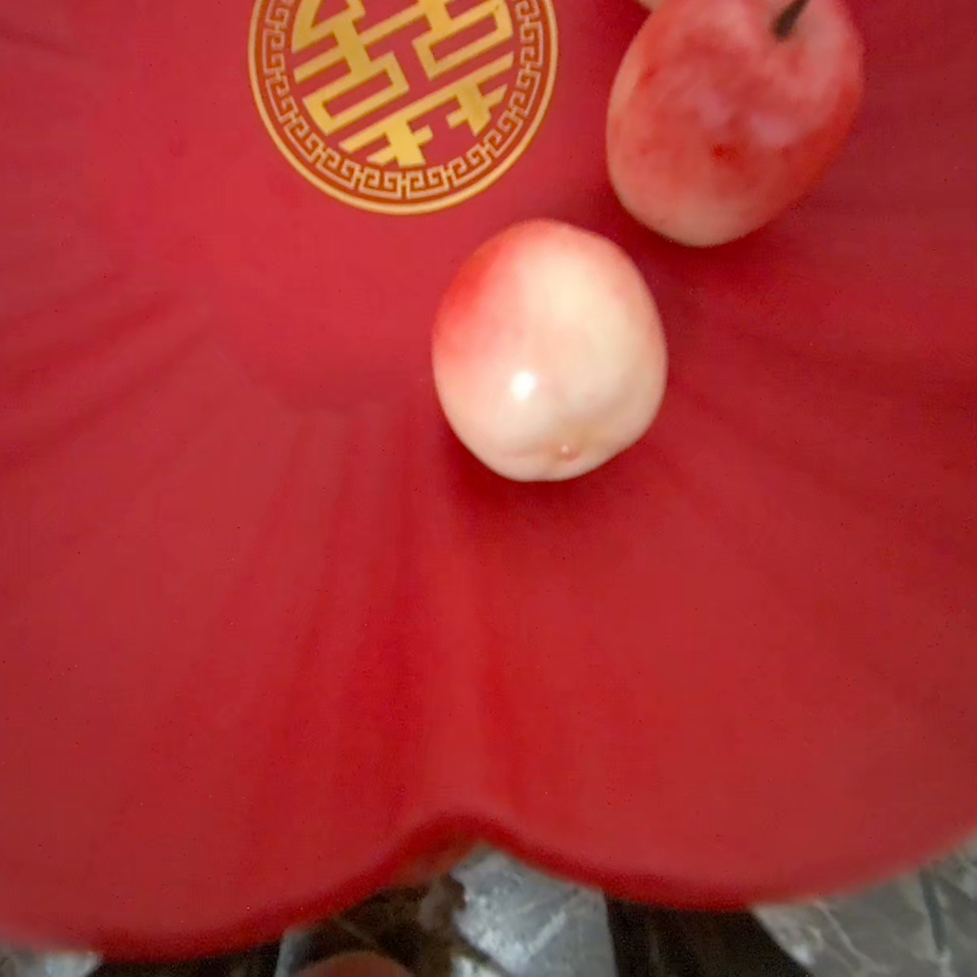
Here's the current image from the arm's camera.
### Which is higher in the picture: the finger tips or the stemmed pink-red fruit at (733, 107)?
In the picture, the stemmed pink-red fruit at (733, 107) appears higher than the finger tips.

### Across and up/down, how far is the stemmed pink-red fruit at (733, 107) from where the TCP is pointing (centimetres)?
3.9 cm right and 9.8 cm up should do it.

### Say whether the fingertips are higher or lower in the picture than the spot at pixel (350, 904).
In the picture, the fingertips appear higher than the spot at pixel (350, 904).

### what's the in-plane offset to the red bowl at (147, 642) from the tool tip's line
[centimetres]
3.9 cm left and 4.0 cm up in the end effector's frame.

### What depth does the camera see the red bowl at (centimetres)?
Somewhere near 7.0 cm.

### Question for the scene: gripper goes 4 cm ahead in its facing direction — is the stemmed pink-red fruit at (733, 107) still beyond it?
no

